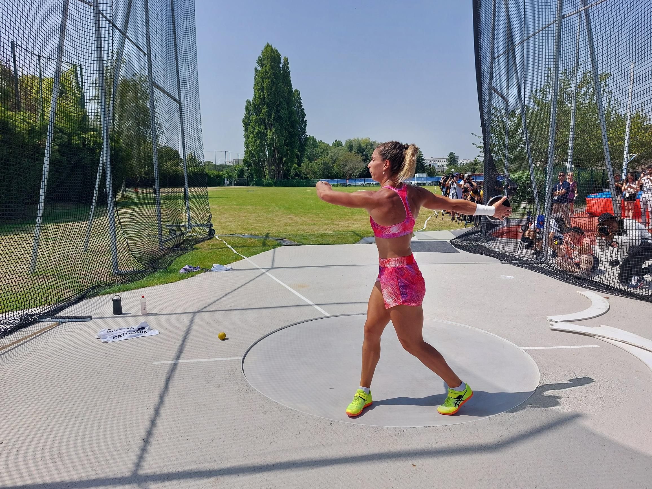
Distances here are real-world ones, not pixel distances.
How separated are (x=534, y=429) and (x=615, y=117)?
5.52 meters

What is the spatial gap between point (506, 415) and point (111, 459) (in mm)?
2593

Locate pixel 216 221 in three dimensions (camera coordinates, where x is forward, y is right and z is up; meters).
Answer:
(19.44, -4.87, 1.02)

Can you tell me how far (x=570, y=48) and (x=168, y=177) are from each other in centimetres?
916

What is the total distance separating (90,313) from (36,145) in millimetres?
3254

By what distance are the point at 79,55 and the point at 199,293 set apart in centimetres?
416

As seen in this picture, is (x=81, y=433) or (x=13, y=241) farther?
(x=13, y=241)

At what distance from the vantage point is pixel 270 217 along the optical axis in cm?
2161

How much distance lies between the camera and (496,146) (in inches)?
381

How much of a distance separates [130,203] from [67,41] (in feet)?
12.1

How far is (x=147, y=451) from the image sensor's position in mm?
2688

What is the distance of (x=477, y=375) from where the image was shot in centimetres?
376

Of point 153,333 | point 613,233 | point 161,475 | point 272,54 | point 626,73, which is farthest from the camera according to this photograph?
point 272,54

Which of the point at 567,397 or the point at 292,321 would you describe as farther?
the point at 292,321

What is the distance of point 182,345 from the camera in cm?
454

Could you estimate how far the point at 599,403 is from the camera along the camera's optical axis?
3.25m

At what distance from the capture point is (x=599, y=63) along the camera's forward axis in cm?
623

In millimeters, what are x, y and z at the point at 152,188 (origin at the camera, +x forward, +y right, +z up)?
(10031, -3982, 1280)

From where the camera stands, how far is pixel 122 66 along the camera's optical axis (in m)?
8.27

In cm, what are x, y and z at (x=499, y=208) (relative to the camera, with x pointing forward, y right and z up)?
(349, 138, 29)

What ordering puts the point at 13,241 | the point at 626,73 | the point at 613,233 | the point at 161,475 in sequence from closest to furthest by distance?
the point at 161,475
the point at 626,73
the point at 613,233
the point at 13,241

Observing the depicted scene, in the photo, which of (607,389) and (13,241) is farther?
(13,241)

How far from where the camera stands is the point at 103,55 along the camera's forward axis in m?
7.29
